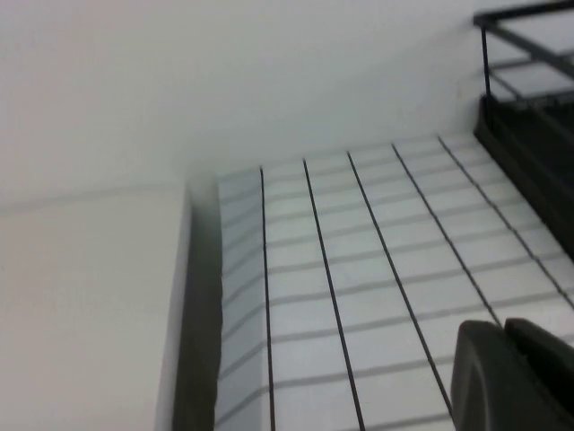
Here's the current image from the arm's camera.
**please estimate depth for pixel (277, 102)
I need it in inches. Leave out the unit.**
24.2

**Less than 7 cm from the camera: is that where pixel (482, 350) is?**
no

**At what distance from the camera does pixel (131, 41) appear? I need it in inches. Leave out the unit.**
22.3

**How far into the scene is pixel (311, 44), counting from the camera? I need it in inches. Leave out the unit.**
23.0

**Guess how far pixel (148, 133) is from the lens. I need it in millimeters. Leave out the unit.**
624

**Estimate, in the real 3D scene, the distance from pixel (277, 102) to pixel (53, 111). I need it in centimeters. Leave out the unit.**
24.5

